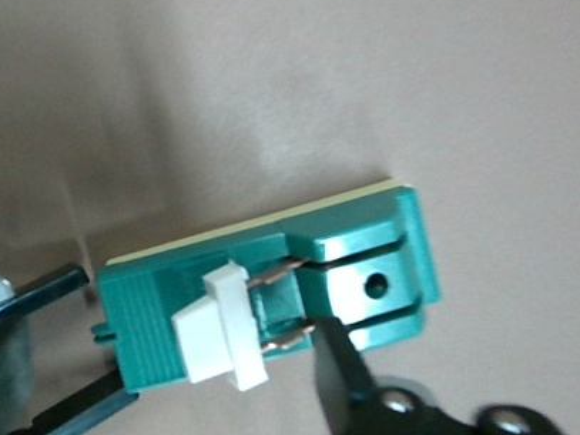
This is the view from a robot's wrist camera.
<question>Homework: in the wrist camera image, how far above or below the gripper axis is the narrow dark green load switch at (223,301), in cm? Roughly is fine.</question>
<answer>1 cm up in the wrist view.</answer>
